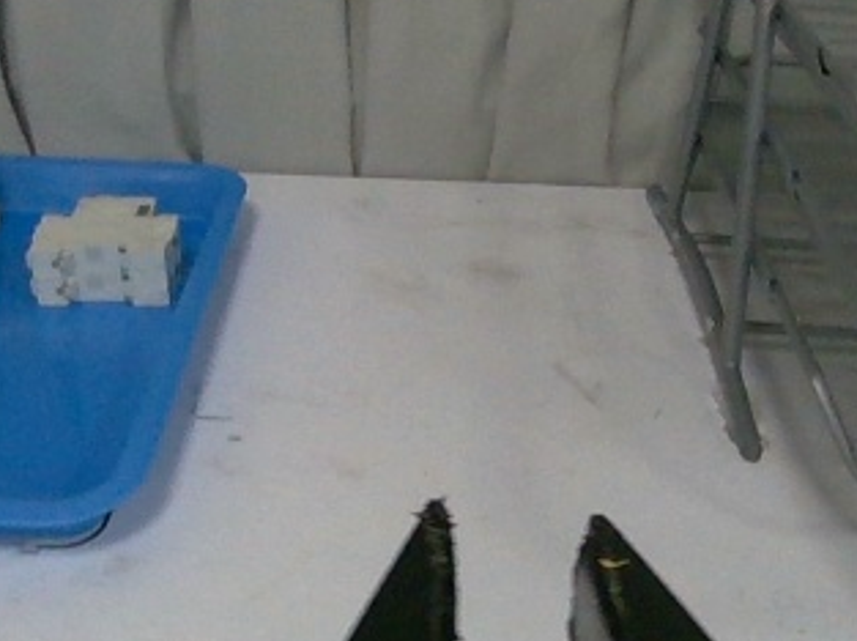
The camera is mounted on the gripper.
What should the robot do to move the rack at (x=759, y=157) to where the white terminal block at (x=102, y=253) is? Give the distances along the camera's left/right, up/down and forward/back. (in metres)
left: 0.335 meters, then down: 0.044 meters, then forward: 0.070 meters
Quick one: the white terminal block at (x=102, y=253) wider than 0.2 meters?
no
